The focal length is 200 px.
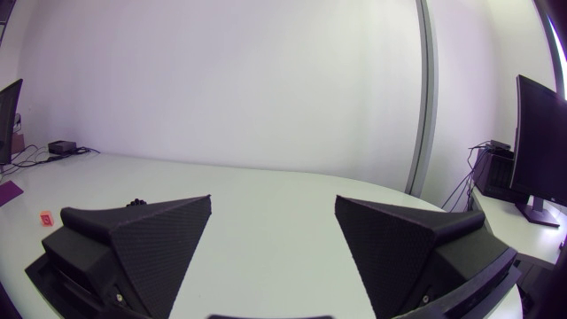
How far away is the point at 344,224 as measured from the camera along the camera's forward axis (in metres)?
0.10

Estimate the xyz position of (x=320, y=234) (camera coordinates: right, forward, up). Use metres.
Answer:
(0.092, 0.389, -0.178)

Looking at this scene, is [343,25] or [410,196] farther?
[343,25]

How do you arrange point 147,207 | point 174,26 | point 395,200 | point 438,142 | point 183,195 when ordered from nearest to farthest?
point 147,207, point 183,195, point 395,200, point 174,26, point 438,142

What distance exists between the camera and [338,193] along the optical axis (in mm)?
606

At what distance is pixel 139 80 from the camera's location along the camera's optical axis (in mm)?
709

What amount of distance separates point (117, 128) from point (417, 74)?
1.46 meters

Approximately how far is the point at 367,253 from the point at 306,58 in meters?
0.76

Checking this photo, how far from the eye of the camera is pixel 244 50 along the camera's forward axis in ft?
2.32

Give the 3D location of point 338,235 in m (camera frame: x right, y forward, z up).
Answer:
(0.133, 0.386, -0.182)

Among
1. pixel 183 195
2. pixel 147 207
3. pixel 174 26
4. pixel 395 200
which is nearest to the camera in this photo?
pixel 147 207

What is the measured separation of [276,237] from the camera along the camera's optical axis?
1.225 ft

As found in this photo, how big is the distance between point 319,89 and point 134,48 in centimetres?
85.7

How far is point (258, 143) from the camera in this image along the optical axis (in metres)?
0.79

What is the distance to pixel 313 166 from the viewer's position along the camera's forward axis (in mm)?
817

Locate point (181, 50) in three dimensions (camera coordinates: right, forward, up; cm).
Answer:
(-39.0, 69.3, 40.4)

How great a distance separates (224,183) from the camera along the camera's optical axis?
2.034ft

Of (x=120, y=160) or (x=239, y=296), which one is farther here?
(x=120, y=160)

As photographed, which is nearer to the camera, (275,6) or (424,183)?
(275,6)

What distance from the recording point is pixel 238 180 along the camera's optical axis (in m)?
0.66

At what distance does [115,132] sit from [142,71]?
32.9 cm

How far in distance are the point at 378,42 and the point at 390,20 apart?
0.16 metres

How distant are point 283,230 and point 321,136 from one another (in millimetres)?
480
